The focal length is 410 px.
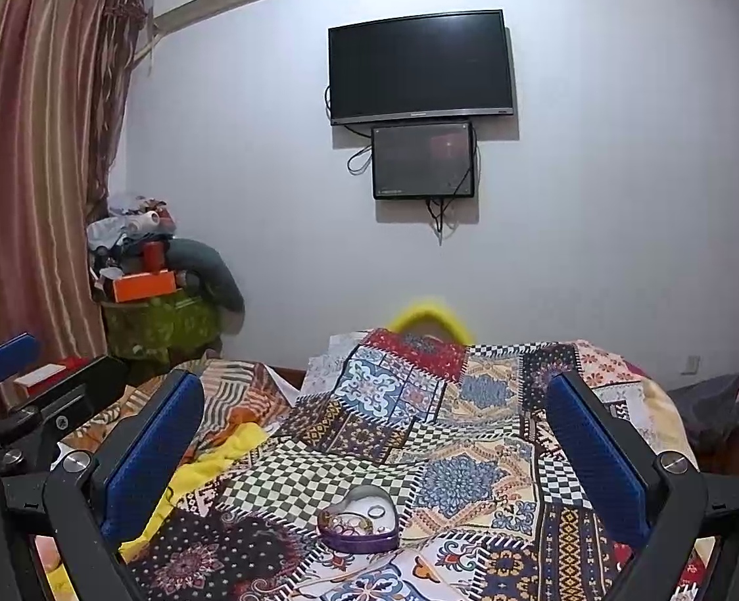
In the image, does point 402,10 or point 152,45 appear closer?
point 402,10

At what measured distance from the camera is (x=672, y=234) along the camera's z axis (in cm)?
127.9

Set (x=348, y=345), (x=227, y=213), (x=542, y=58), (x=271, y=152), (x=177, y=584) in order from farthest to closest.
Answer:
1. (x=227, y=213)
2. (x=271, y=152)
3. (x=542, y=58)
4. (x=348, y=345)
5. (x=177, y=584)

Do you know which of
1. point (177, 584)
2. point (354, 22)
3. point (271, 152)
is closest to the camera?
point (177, 584)

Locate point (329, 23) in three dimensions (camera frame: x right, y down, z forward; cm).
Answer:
(-18.0, -120.7, 147.3)

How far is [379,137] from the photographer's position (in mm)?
1483

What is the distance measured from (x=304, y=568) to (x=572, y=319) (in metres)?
1.442

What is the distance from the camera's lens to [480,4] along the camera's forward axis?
1276mm

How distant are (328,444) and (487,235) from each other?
43.83 inches

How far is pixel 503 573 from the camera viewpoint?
33.0 centimetres

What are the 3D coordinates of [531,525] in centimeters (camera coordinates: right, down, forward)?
(19.0, 27.1, 40.2)

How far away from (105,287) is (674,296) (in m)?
2.444

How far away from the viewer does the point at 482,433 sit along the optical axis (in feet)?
2.080

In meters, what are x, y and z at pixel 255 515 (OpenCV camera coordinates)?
(-0.152, 0.294, 0.479)

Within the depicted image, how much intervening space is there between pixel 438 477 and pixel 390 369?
35.4cm

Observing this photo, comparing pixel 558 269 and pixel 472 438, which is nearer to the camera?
pixel 472 438

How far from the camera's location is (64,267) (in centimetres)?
151.1

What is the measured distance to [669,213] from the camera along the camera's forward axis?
126.4cm

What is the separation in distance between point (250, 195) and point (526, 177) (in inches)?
47.75

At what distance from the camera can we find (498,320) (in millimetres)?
1593

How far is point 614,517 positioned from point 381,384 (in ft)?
2.491

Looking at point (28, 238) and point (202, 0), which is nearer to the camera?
point (28, 238)

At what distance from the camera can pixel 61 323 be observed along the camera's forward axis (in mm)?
1495
